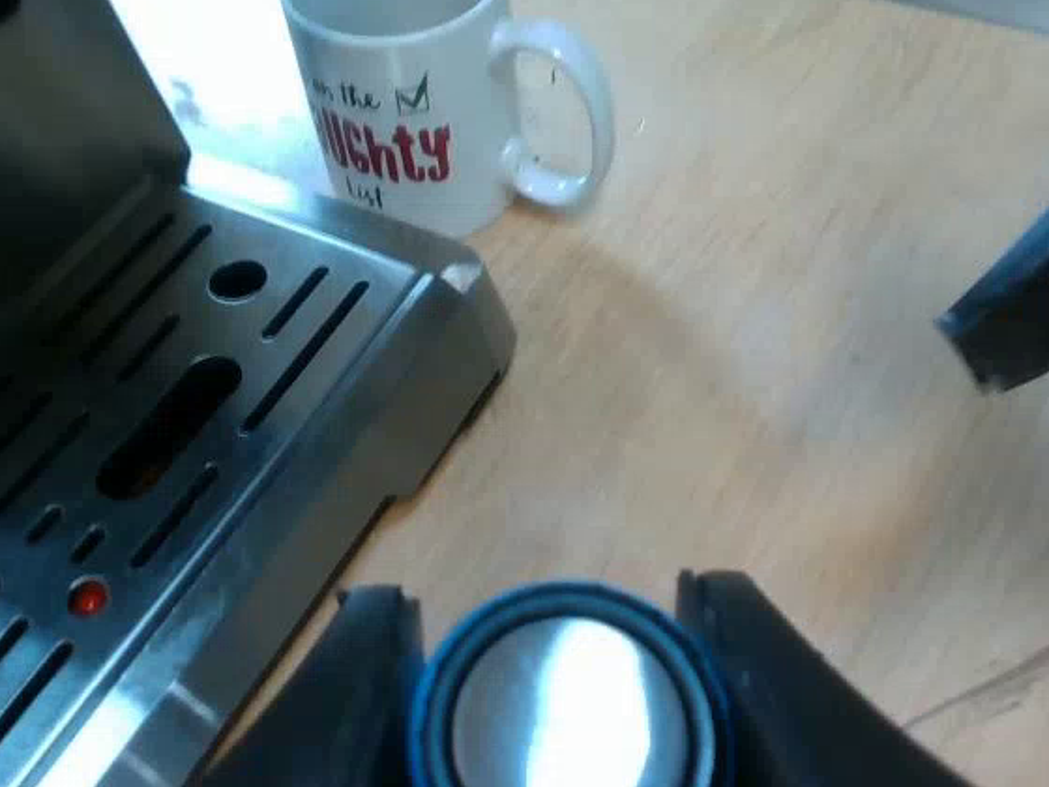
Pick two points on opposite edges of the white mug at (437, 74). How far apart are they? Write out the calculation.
Actual size ~ 10.1 cm
Opposite edges: (311, 107), (577, 38)
Apparent size = sqrt((577 - 311)**2 + (107 - 38)**2) = 275 px
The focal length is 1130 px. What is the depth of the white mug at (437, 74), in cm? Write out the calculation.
Depth = focal length * actual size / apparent size = 1130 * 10.1 / 275 = 41.5 cm
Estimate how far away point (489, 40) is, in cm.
39.6
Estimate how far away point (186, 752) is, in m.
0.298
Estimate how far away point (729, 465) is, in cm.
37.7
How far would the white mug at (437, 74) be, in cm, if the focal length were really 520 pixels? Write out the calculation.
Depth = focal length * actual size / apparent size = 520 * 10.1 / 275 = 19.1 cm
